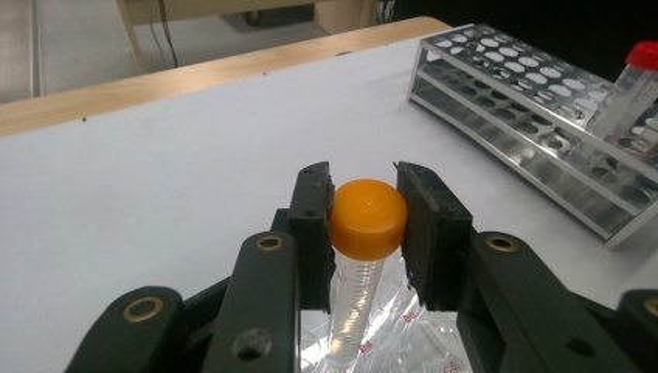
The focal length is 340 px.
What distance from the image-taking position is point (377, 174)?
30.8 cm

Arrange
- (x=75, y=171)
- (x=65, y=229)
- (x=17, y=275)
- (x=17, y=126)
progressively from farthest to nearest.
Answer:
(x=17, y=126)
(x=75, y=171)
(x=65, y=229)
(x=17, y=275)

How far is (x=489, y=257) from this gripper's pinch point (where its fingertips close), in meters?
0.050

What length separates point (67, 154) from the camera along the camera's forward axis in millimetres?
300

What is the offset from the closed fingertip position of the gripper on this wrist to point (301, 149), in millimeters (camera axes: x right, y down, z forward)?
(-36, -37, 213)

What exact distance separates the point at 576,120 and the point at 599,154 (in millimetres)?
31

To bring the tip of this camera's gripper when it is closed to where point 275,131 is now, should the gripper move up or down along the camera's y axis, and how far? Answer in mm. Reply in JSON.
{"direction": "up", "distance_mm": 58}

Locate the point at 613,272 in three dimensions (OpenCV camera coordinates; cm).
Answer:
(21.4, 6.5, 25.1)

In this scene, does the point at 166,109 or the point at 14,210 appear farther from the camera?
the point at 166,109

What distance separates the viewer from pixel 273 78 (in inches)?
16.29

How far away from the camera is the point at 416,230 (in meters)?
0.090

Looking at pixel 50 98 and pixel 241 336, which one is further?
pixel 50 98

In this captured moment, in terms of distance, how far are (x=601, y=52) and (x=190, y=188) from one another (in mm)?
1105

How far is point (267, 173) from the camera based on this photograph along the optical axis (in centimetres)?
30.1

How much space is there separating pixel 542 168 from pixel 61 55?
7.690 feet

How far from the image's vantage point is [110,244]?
240mm

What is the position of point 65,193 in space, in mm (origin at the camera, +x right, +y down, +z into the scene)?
(-212, 5, 269)

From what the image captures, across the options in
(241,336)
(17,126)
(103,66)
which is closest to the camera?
(241,336)

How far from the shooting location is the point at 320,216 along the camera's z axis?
7.9 centimetres

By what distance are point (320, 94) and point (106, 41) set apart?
2165 millimetres

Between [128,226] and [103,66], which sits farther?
[103,66]

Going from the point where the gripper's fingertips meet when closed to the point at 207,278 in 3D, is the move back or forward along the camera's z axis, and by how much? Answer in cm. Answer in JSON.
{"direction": "forward", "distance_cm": 11.5}

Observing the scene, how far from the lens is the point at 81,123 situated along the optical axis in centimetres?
33.1

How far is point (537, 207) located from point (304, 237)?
0.933 feet

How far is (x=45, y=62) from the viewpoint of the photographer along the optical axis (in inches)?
68.71

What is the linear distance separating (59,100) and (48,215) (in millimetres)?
206

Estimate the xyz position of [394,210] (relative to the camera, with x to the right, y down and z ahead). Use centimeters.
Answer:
(1.9, 0.7, 9.8)
